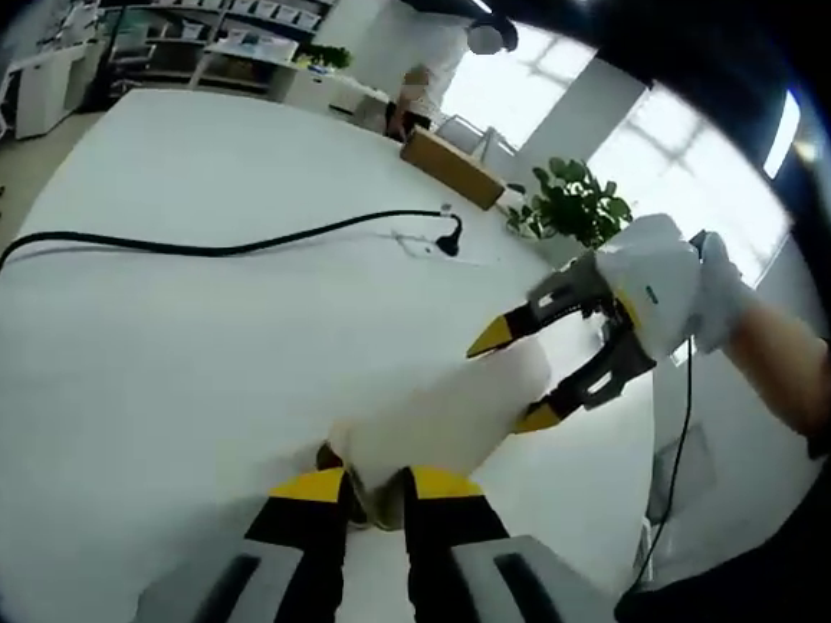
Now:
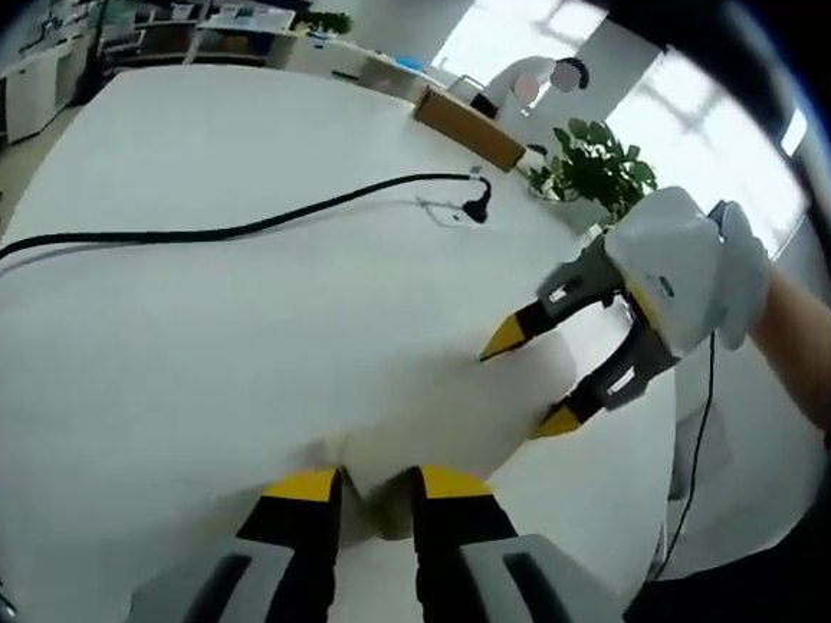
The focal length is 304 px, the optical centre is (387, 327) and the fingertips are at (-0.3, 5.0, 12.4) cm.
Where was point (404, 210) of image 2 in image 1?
[380, 242]
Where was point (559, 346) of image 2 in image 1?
[538, 353]
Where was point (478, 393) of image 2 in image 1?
[460, 393]
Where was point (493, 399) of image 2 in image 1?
[475, 397]
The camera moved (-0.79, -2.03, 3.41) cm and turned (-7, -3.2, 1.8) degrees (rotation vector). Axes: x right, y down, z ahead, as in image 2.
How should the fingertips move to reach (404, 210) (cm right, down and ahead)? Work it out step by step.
In image 1: (380, 242)
Lens distortion: too large to triangulate
Estimated depth ≈ 30.9 cm
Right of the camera ≈ 1.8 cm
Down from the camera ≈ -12.5 cm
Offset = (right, down, depth) - fingertips = (1.8, -12.5, 30.9) - (-0.3, 5.0, 12.4) = (2.1, -17.5, 18.5) cm
Between the fingers? no
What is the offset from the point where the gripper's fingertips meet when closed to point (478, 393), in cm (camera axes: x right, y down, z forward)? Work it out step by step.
In image 1: (460, 393)
Lens distortion: small
With the camera's turn undone = (460, 393) rotated by (7, 3.2, -1.8) degrees = (478, 353)
Parallax in y = 353 - 393 = -40 px
Pixels from centre = 353 - 327 = 26 px
Depth = (focal length × move down - pixels from centre × move ahead) / parallax = (304 × (-2.03) - 26 × 3.41) / (-40) = (-617.12 - 88.66) / (-40) = -705.78 / (-40) = 17.6 cm
Right of the camera ≈ 5.5 cm
Down from the camera ≈ 4.0 cm
Offset = (right, down, depth) - fingertips = (5.5, 4.0, 17.6) - (-0.3, 5.0, 12.4) = (5.8, -1.0, 5.2) cm
Between the fingers? no
